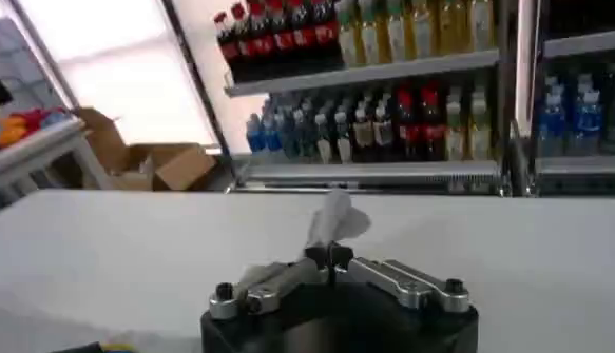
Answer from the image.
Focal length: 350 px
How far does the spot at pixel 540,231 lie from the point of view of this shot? 27.3 cm.
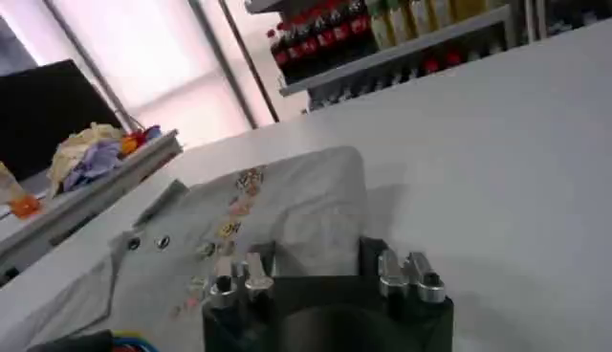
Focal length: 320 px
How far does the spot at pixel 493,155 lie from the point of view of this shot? 25.8 cm.
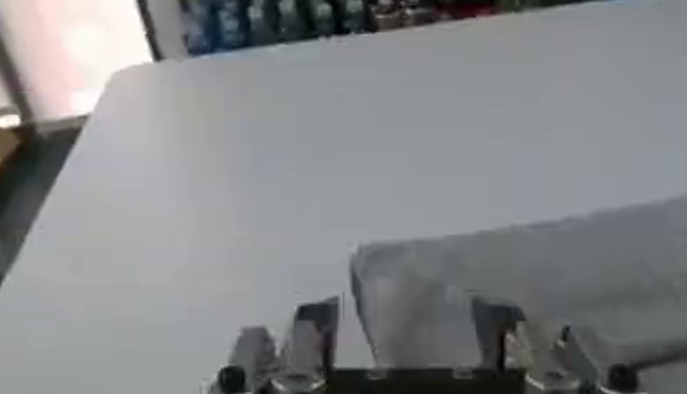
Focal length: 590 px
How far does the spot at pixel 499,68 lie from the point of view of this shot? 52.2 cm.
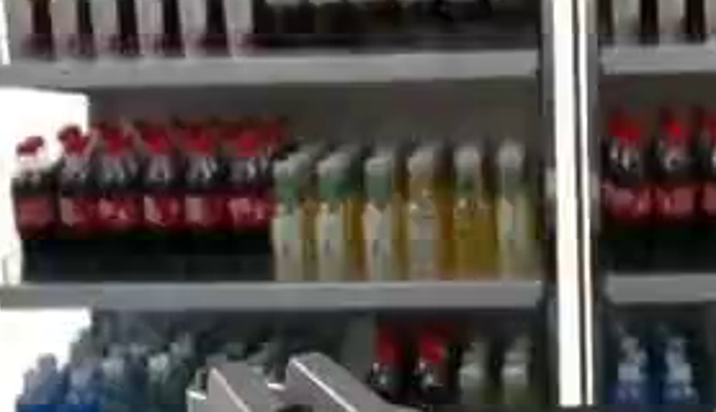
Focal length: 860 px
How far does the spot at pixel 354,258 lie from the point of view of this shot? 140.3 cm.
